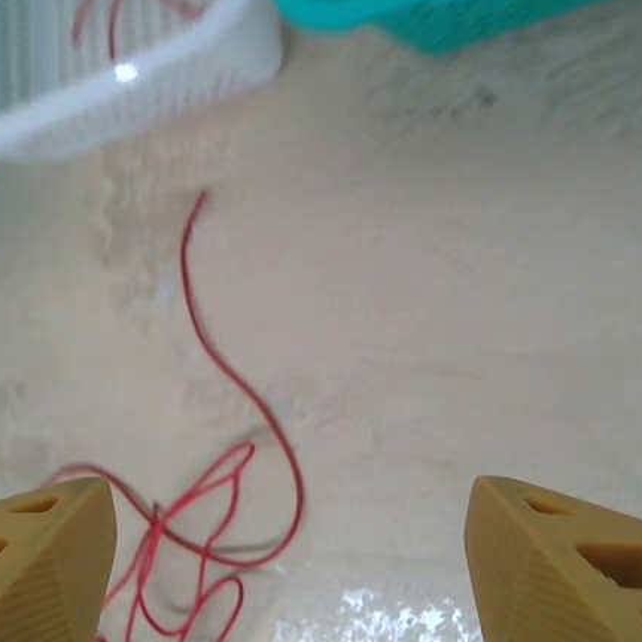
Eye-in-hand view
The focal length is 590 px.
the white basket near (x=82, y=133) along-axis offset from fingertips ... 29cm
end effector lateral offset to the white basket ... left by 13cm
